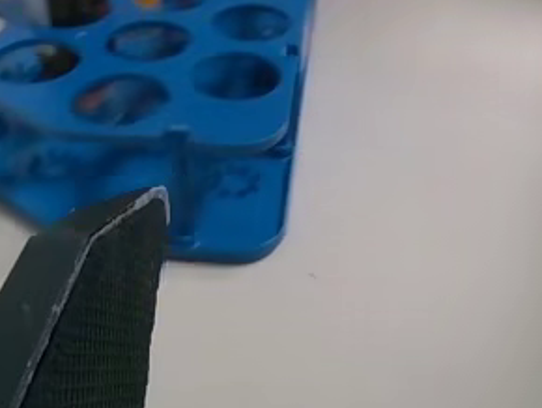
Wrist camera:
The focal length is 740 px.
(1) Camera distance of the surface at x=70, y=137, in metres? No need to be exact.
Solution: Its depth is about 0.21 m.
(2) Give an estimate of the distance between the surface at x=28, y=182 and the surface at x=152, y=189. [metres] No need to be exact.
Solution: About 0.17 m apart.
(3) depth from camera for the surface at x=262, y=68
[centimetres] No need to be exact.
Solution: I'd say 24 cm.
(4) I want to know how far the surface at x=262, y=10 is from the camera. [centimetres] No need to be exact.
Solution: Roughly 27 cm.
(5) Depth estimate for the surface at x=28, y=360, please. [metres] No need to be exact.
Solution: Its depth is about 0.06 m.
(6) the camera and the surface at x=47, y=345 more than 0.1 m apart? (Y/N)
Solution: N
